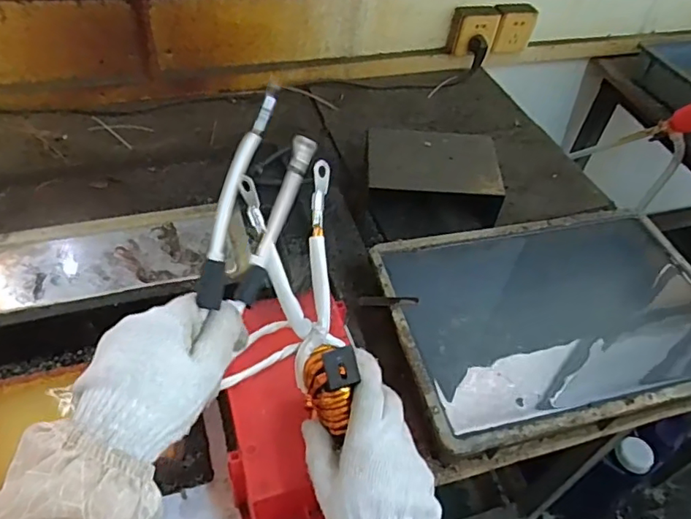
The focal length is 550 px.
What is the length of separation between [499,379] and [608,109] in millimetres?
1012

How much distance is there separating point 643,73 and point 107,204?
1138mm

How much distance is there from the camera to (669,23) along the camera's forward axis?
132.5 cm

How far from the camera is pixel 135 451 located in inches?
11.78

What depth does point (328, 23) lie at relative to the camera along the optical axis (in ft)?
3.488

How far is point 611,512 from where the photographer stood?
4.375 ft

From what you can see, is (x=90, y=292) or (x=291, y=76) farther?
(x=291, y=76)

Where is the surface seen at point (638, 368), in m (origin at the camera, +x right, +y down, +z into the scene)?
(0.338, 0.126, 0.641)

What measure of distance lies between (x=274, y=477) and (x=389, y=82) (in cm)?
89.0

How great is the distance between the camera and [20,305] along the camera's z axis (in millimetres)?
603

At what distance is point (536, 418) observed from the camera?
58.9 cm

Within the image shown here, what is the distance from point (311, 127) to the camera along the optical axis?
1.027 metres

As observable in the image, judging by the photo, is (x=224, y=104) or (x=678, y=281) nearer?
(x=678, y=281)

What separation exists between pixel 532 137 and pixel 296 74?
478 mm

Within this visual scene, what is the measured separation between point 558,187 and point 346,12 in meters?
0.513

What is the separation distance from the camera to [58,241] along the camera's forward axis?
26.45 inches

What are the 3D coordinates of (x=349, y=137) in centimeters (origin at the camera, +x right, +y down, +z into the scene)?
(0.7, -22.4, 102.1)

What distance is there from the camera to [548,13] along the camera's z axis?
1184 mm

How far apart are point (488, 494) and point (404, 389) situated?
81.3 centimetres

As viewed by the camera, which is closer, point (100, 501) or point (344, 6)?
point (100, 501)

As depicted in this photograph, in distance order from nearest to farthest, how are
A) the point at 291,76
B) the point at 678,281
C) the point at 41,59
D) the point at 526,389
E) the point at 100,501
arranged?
the point at 100,501, the point at 526,389, the point at 678,281, the point at 41,59, the point at 291,76

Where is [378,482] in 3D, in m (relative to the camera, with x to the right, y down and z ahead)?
(0.023, 0.156, 0.388)

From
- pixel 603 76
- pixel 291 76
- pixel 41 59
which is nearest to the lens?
pixel 41 59
